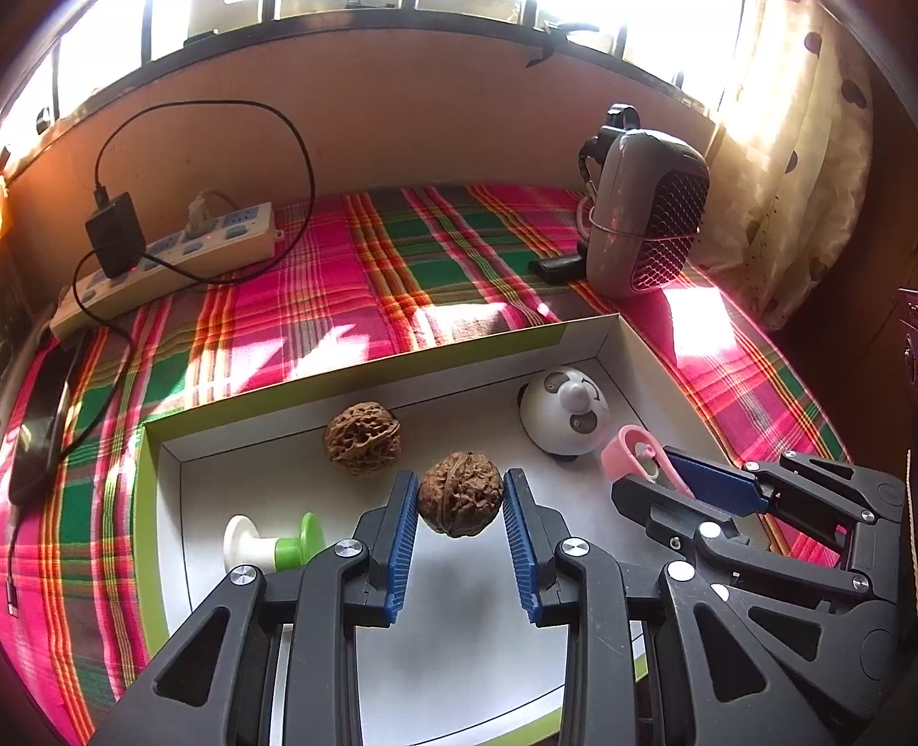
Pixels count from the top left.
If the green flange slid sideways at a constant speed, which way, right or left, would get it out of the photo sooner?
left
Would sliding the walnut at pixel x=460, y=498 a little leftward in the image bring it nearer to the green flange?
yes
